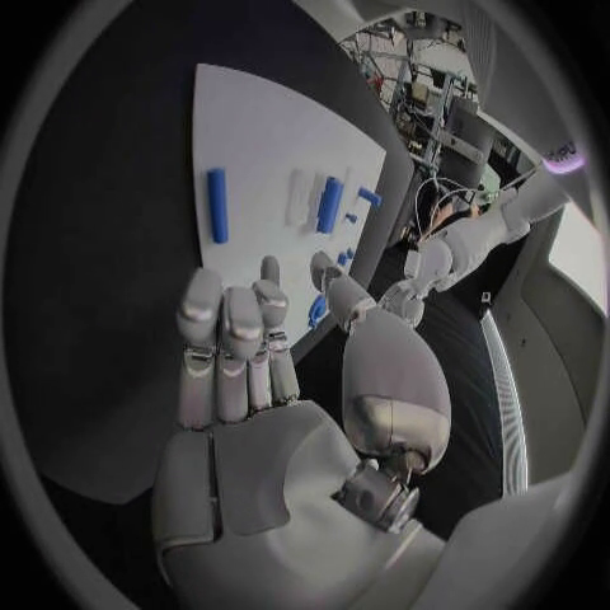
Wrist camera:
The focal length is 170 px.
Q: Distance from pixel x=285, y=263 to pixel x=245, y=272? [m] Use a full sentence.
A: The real-world distance between pixel x=245, y=272 and pixel x=285, y=263 is approximately 0.063 meters.
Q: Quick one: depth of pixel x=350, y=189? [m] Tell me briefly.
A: The depth of pixel x=350, y=189 is 0.251 meters.
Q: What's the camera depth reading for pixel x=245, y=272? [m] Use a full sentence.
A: From the viewpoint of this photo, pixel x=245, y=272 is 0.186 meters away.
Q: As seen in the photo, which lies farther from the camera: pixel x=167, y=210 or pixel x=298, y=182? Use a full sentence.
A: Of pixel x=167, y=210 and pixel x=298, y=182, the one farther from the camera is pixel x=298, y=182.
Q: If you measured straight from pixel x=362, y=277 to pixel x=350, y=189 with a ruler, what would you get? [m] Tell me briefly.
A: The straight-line distance between pixel x=362, y=277 and pixel x=350, y=189 is 0.408 meters.
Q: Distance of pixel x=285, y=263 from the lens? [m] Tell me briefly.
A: The scene depth at pixel x=285, y=263 is 0.230 meters.
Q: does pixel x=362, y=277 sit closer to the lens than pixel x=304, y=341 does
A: Nope
